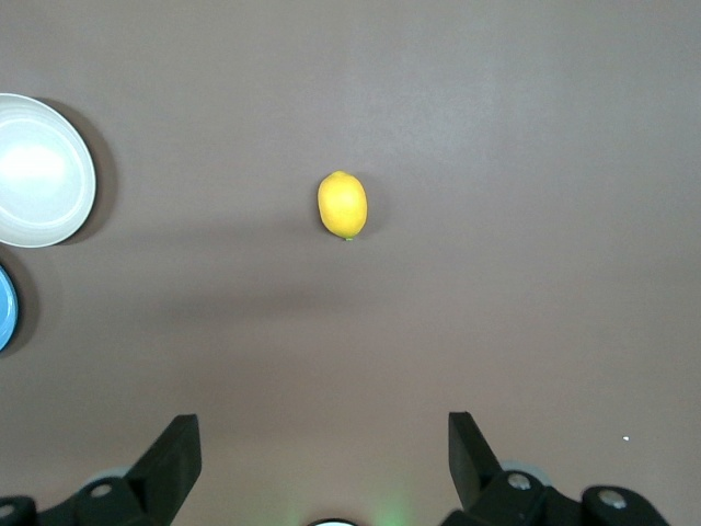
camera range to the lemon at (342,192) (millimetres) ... 526
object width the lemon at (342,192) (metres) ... 0.060
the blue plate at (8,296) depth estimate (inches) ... 23.0
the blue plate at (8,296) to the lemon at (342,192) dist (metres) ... 0.488
